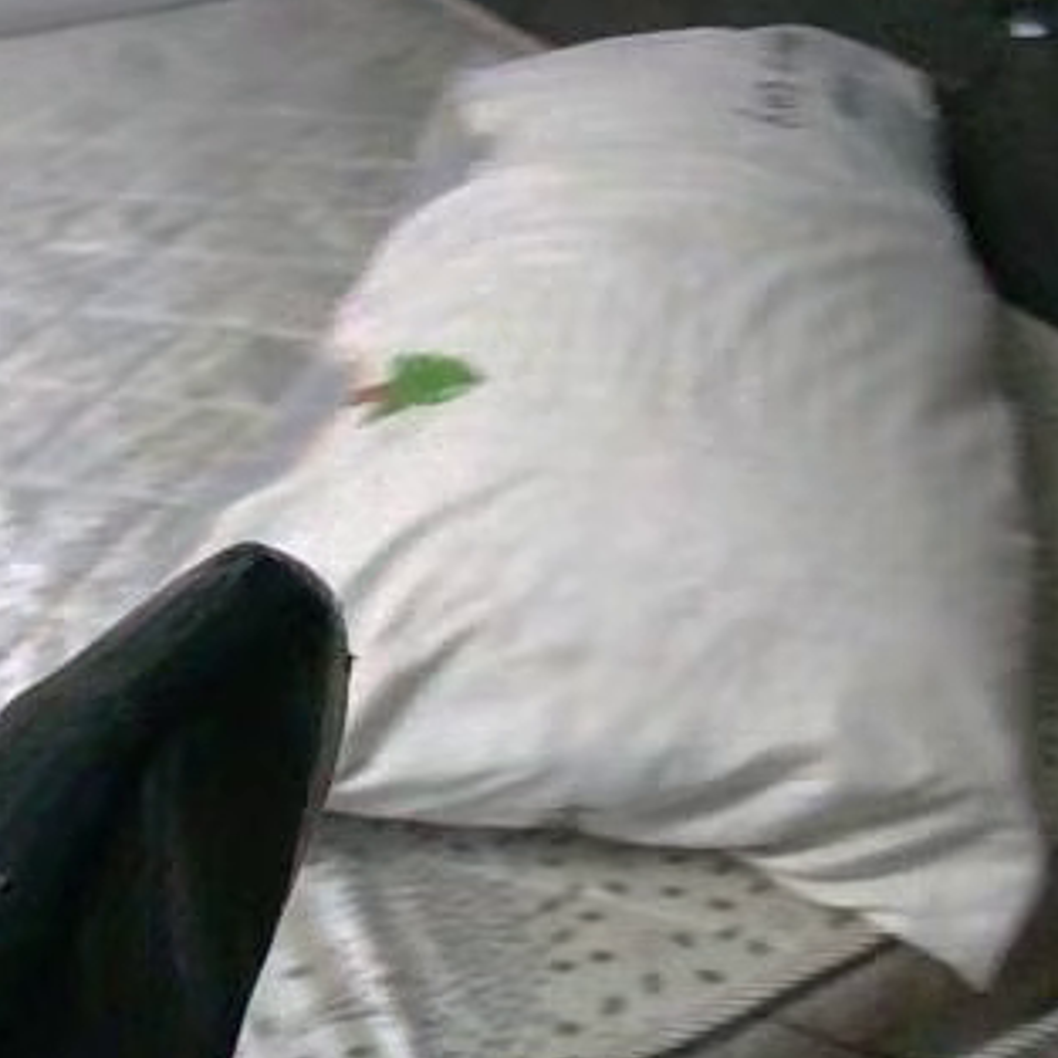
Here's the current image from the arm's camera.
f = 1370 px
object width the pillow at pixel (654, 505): 0.292 m
